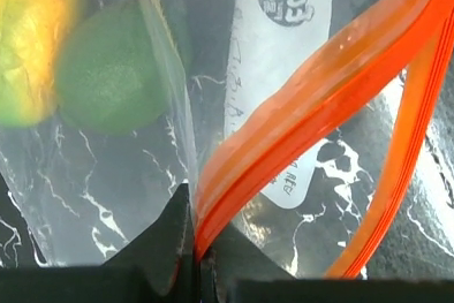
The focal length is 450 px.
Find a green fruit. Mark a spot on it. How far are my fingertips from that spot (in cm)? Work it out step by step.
Where the fingertips would meet: at (199, 199), depth ≈ 14.9 cm
Green fruit: at (110, 84), depth ≈ 29.1 cm
Forward = object depth - fingertip depth = 29.1 - 14.9 = 14.2 cm
Right of the fingertips ≈ -6.0 cm
Down from the fingertips ≈ -5.6 cm
Straight-line distance = √(forward² + right² + down²) = √(14.2² + (-6.0)² + (-5.6)²) = 16.4 cm
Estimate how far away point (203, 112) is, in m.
0.283
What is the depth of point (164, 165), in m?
0.299
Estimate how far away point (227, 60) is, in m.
0.274
